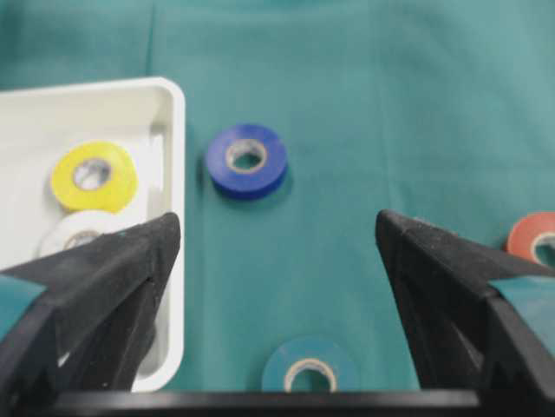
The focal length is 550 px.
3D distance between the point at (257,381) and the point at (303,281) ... 9.0 cm.
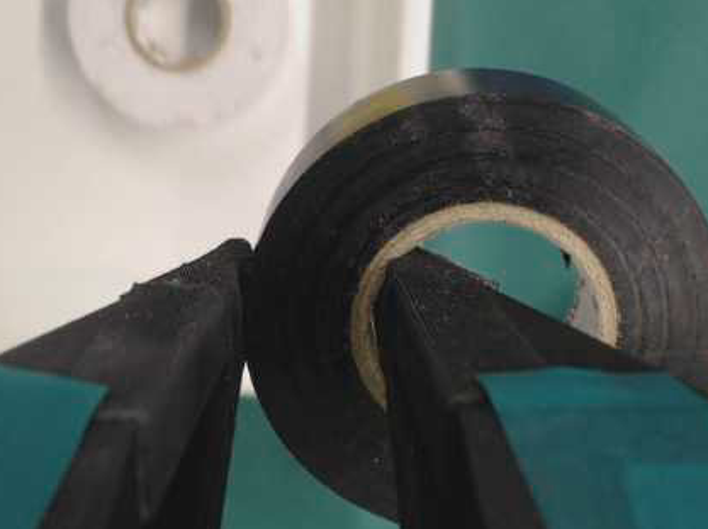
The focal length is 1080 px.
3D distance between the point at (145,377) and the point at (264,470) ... 32.3 cm.
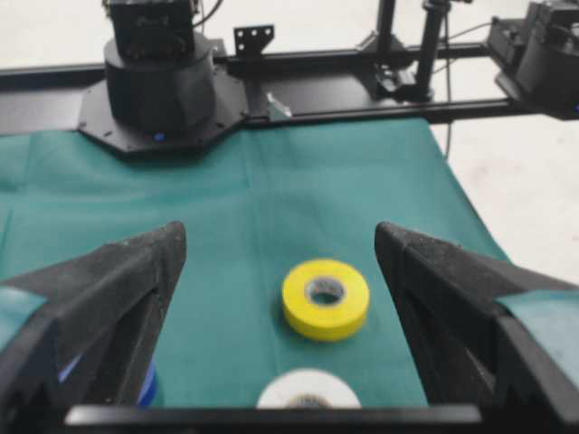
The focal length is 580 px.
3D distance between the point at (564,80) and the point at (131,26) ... 54.1 cm.
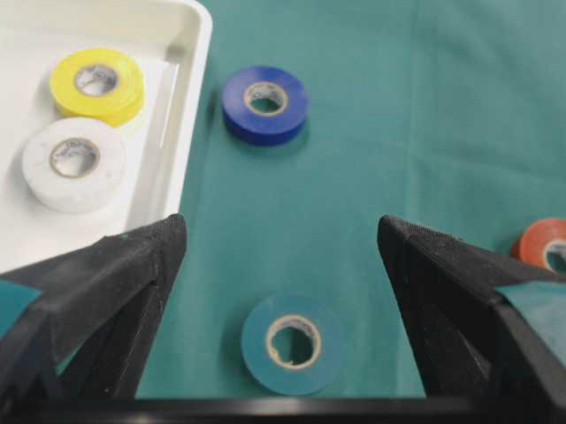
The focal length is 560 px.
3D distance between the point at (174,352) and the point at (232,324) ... 4.4 cm.
